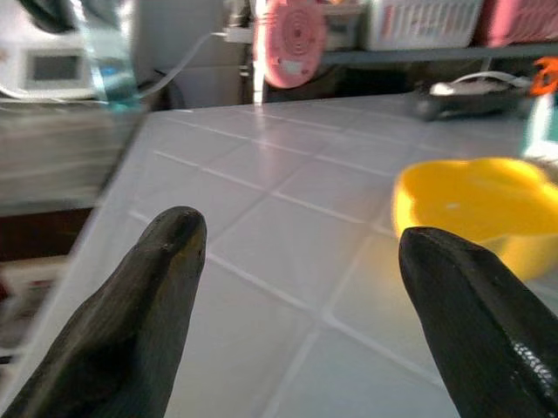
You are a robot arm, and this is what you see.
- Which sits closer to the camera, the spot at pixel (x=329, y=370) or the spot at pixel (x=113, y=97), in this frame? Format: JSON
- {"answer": "spot at pixel (x=329, y=370)"}
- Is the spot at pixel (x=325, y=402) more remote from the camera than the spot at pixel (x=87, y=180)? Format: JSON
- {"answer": false}
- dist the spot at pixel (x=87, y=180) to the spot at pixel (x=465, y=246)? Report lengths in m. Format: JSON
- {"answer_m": 0.406}
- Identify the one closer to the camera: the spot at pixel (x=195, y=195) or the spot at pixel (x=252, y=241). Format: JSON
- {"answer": "spot at pixel (x=252, y=241)"}
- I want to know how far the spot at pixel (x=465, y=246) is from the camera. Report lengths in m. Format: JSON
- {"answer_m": 0.082}
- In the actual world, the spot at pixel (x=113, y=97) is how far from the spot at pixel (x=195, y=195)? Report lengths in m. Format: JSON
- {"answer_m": 0.426}
